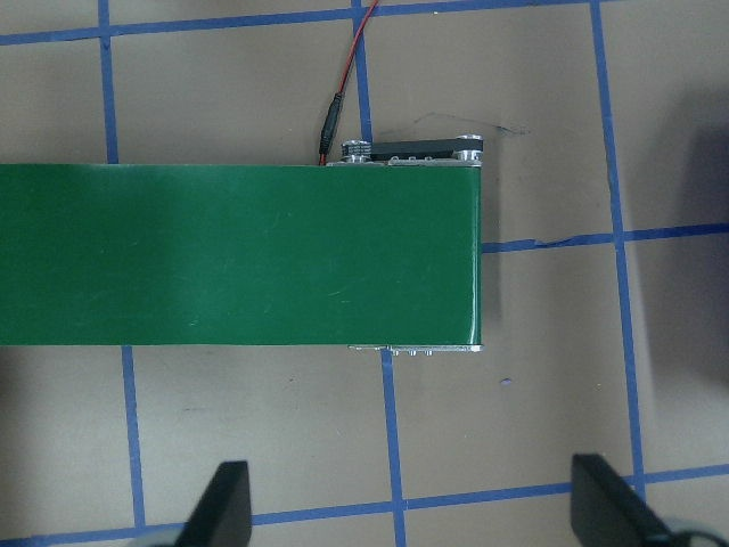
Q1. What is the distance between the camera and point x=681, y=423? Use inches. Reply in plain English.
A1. The distance between the lens and point x=681, y=423 is 20.6in.

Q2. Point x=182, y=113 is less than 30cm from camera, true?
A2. No.

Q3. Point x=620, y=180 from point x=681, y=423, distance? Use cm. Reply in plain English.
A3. In the real scene, point x=620, y=180 and point x=681, y=423 are separated by 25.0cm, point to point.

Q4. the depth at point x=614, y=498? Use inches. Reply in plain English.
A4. In this image, the depth of point x=614, y=498 is roughly 4.7in.

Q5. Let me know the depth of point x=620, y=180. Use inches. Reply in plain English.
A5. From the viewpoint of this photo, point x=620, y=180 is 20.6in away.

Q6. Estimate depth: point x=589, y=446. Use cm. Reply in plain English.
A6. Along the camera's viewing axis, point x=589, y=446 is 51.9cm out.

